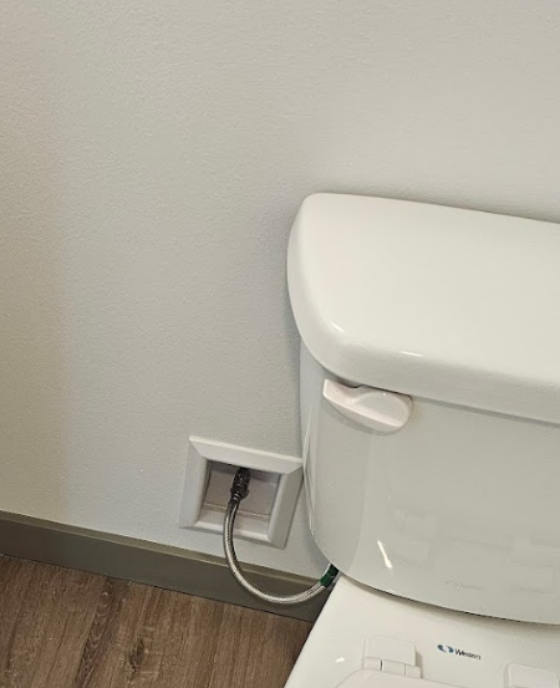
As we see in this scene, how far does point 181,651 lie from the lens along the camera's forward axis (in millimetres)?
1371

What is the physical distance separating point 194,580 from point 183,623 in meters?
0.06

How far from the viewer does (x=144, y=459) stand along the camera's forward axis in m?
1.27

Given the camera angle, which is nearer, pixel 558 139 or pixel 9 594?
pixel 558 139

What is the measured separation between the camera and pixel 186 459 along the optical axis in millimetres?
1254

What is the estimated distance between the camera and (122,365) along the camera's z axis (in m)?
1.16

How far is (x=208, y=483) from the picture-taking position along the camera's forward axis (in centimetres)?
131

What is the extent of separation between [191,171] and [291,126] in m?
0.10

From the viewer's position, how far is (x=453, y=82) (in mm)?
903

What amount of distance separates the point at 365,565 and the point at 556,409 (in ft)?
0.93

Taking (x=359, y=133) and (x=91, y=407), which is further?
(x=91, y=407)

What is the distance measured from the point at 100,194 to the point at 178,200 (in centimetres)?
8

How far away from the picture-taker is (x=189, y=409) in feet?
3.92

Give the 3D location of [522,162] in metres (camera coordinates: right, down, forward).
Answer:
(0.20, -0.15, 0.95)

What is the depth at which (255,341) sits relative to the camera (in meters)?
1.11

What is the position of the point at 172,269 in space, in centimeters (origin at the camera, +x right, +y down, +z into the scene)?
(-11, -7, 106)

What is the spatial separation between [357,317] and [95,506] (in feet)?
2.06

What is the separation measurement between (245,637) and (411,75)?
31.4 inches

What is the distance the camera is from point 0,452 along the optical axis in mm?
1300

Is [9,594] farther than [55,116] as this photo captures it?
Yes

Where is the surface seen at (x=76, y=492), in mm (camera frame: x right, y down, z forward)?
(-258, 188, 1333)
